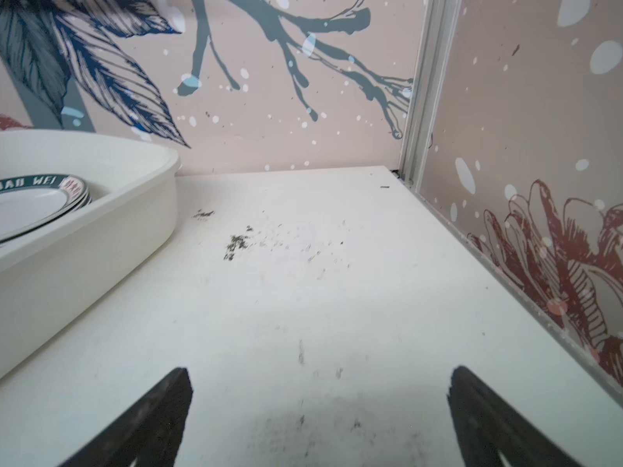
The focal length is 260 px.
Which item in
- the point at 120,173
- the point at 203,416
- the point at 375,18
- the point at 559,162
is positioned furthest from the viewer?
the point at 375,18

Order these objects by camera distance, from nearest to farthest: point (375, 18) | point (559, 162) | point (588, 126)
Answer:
point (588, 126) < point (559, 162) < point (375, 18)

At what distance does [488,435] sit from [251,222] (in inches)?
12.91

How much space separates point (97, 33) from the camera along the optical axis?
391 mm

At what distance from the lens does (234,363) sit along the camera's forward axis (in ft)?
0.685

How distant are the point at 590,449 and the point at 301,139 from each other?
0.494m

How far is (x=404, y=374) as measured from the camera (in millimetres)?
201

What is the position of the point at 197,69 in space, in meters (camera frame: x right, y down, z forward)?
(-0.183, -0.250, 0.428)

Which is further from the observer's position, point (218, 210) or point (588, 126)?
point (218, 210)

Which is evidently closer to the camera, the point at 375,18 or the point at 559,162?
the point at 559,162

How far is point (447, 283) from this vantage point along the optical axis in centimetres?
27.5

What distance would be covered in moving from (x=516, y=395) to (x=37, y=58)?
2.246 feet

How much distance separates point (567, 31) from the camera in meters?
0.239

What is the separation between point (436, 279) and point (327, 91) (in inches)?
14.08

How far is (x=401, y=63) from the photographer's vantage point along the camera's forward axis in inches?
17.95

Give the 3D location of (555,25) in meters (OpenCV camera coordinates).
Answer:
(0.242, -0.193, 0.249)

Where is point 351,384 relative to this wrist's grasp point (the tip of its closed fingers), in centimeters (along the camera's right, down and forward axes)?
(2.7, 5.5, 10.0)

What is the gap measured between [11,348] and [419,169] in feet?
1.891

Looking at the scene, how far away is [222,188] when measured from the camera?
0.446m

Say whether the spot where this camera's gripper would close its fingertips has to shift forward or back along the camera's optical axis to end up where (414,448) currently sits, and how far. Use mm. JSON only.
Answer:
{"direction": "forward", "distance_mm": 69}

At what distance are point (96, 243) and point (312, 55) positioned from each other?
1.315ft

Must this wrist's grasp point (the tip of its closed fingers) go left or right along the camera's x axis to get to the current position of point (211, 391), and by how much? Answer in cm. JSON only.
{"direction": "left", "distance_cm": 7.4}

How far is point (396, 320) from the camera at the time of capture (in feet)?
0.786

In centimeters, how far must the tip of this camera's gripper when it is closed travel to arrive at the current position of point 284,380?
11.8

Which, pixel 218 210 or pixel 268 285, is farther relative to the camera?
pixel 218 210

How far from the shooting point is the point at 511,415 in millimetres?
69

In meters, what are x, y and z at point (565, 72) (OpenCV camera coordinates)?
(0.247, -0.146, 0.244)
